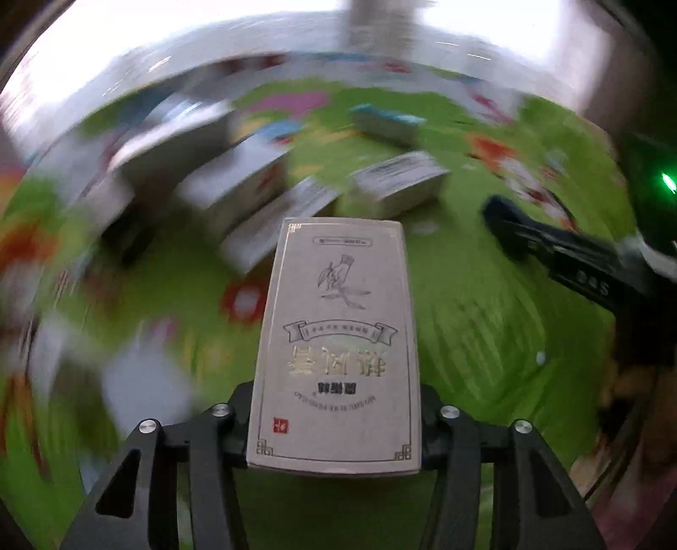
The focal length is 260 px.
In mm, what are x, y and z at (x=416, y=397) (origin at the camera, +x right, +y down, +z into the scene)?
(26, 33, 74)

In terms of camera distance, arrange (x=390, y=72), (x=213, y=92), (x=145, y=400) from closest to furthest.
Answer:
(x=145, y=400) → (x=213, y=92) → (x=390, y=72)

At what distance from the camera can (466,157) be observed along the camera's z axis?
0.240 meters

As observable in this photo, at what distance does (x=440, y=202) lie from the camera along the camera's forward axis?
0.650 ft

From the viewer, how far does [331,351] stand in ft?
0.268

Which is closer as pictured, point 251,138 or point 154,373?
point 154,373

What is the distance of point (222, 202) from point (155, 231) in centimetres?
8.6

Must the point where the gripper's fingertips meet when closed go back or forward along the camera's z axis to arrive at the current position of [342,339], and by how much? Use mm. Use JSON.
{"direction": "back", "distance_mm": 47}

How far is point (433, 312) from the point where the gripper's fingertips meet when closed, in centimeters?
6.9

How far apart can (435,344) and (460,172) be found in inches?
7.33

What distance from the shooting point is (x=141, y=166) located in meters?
0.123

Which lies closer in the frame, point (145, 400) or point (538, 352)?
point (145, 400)

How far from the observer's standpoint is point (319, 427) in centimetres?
7.0

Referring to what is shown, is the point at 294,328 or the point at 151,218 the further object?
the point at 151,218

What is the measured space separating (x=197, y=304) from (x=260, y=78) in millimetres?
337

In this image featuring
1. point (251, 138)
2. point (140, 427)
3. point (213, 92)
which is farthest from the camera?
point (213, 92)

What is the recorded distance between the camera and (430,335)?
144mm

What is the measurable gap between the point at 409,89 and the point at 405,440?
0.431 m

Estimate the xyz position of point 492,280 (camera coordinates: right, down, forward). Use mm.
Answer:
(116, -9, 165)

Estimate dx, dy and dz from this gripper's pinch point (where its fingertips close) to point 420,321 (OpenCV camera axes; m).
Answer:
(0.052, -0.017, 0.018)

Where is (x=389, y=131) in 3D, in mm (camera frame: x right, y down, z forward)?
(56, -162, 225)

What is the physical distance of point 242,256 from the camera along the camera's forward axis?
5.66 inches

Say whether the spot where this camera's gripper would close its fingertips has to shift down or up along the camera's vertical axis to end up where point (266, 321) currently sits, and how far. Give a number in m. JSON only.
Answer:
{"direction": "up", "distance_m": 0.025}

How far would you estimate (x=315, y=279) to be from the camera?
95 mm

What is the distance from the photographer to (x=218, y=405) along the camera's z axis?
8.2 centimetres

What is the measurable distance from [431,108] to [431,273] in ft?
0.935

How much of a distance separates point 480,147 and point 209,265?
334mm
